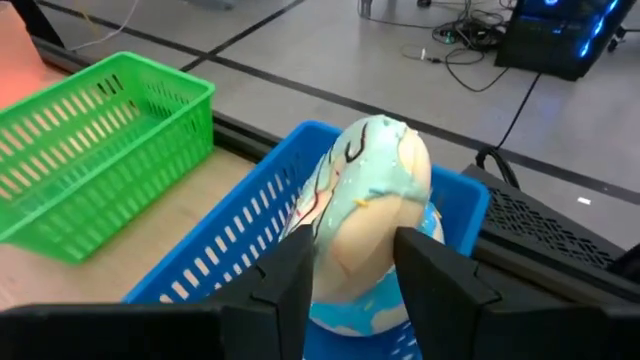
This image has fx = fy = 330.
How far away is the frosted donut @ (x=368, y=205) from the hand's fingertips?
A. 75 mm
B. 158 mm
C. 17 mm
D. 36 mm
C
